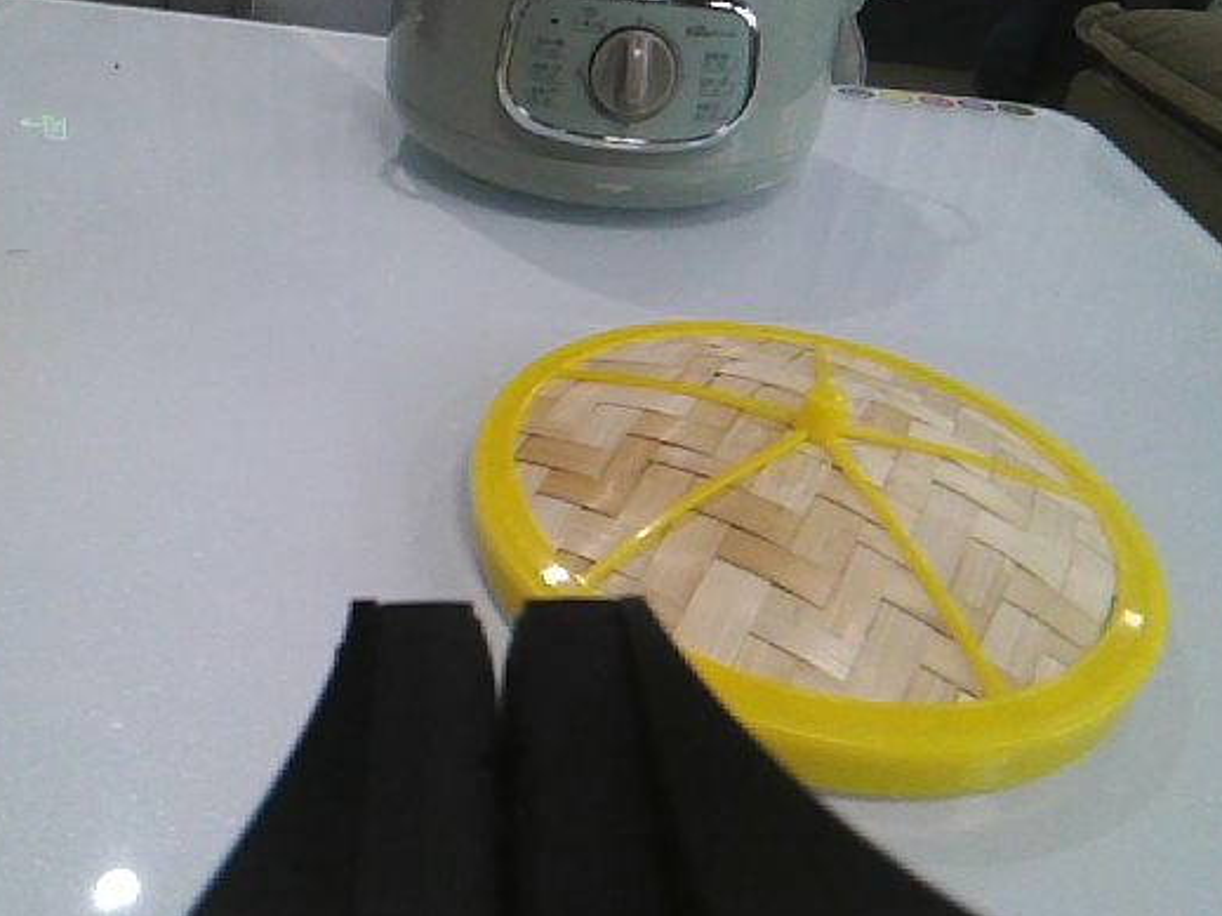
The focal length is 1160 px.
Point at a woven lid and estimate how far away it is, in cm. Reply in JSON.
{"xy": [815, 545], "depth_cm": 33.9}
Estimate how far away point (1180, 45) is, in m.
1.355
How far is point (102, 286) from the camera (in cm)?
49.9
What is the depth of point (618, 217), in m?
0.608
